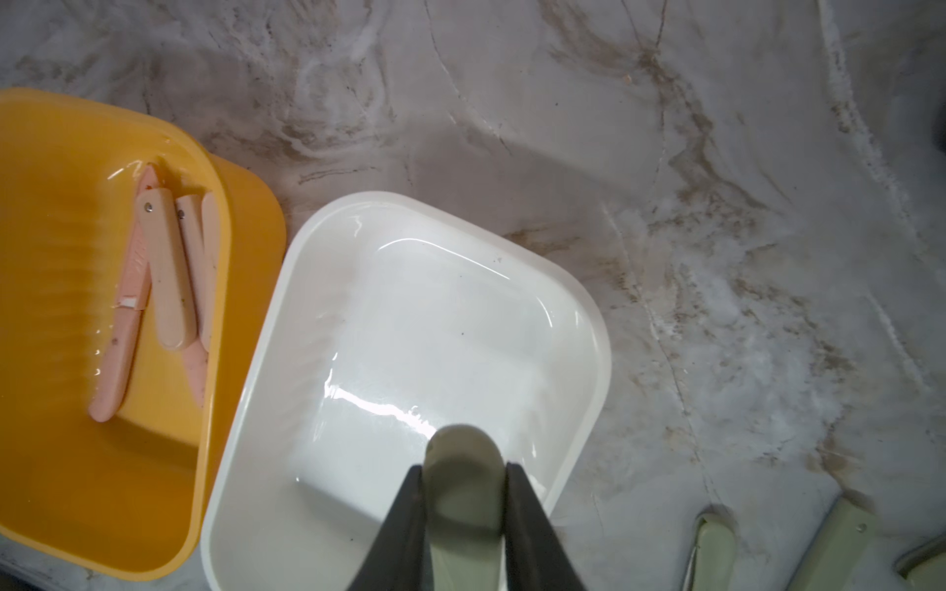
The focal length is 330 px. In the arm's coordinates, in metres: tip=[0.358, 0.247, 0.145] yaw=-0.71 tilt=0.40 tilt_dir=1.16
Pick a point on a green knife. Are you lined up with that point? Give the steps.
Green knife: at (464, 446)
Going straight down, the gripper lands at: (468, 483)
Offset right in the picture ~ 0.000 m
Offset up in the picture ~ 0.016 m
Picture right, in the arm's axes = (cos(yaw), sin(yaw)) = (cos(-0.71), sin(-0.71)) = (0.758, -0.652)
Picture up, in the arm's axes = (-sin(yaw), cos(yaw)) = (0.652, 0.758)
Move = offset right * picture right + offset up * picture up = 0.000 * (0.758, -0.652) + 0.016 * (0.652, 0.758) = (0.010, 0.012) m
New position = tip + move = (0.358, 0.247) + (0.010, 0.012) = (0.368, 0.259) m
Distance to move = sqrt(0.010**2 + 0.012**2) = 0.016 m
Lined up (within 0.02 m)? 0.016 < 0.02, so yes
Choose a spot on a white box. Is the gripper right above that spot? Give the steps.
White box: at (599, 358)
Going straight down, the gripper lands at: (468, 483)
Offset right in the picture ~ 0.051 m
Offset up in the picture ~ 0.020 m
Picture right, in the arm's axes = (cos(yaw), sin(yaw)) = (cos(-0.71), sin(-0.71)) = (0.758, -0.652)
Picture up, in the arm's axes = (-sin(yaw), cos(yaw)) = (0.652, 0.758)
Move = offset right * picture right + offset up * picture up = 0.051 * (0.758, -0.652) + 0.020 * (0.652, 0.758) = (0.052, -0.018) m
New position = tip + move = (0.358, 0.247) + (0.052, -0.018) = (0.410, 0.229) m
Distance to move = sqrt(0.052**2 + (-0.018)**2) = 0.055 m
Lined up (within 0.02 m)? 0.055 >= 0.02, so no
